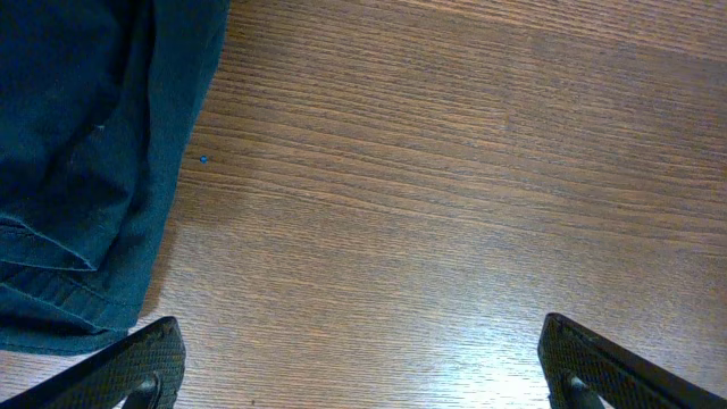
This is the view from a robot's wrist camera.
Compute the distance from the fingertips to the navy fabric at x=80, y=148. Answer: ~0.12 m.
